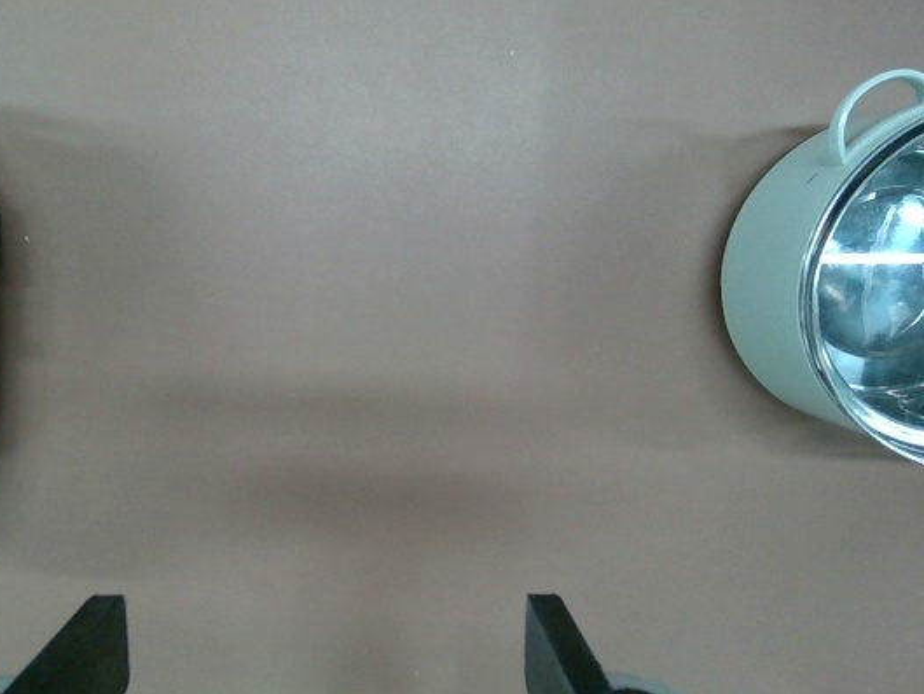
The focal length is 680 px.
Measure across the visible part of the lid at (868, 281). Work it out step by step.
Real span ≈ 18.0 cm
Opposite edges: (868, 165), (868, 430)
Apparent span = 430 − 165 = 265 px
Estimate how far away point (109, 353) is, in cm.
60.3
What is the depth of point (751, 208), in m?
0.527
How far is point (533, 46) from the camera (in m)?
0.547
